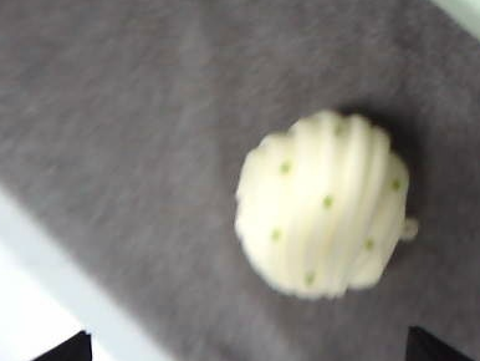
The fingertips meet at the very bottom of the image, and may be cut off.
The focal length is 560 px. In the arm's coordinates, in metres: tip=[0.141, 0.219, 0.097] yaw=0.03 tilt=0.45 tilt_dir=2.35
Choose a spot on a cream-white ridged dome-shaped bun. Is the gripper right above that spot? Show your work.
Cream-white ridged dome-shaped bun: at (322, 184)
Going straight down, the gripper lands at: (307, 299)
Gap right in the picture ≈ 0.005 m
Gap up in the picture ≈ 0.037 m
Picture right, in the arm's axes = (cos(yaw), sin(yaw)) = (cos(0.03), sin(0.03)) = (1.000, 0.030)
Picture up, in the arm's axes = (-sin(yaw), cos(yaw)) = (-0.030, 1.000)
Move = gap right * picture right + gap up * picture up = 0.005 * (1.000, 0.030) + 0.037 * (-0.030, 1.000) = (0.004, 0.037) m
Goal = tip + move = (0.141, 0.219) + (0.004, 0.037) = (0.145, 0.256) m
Length of the move = sqrt(0.004^2 + 0.037^2) = 0.037 m
Lined up (within 0.02 m)? 0.037 >= 0.02, so no
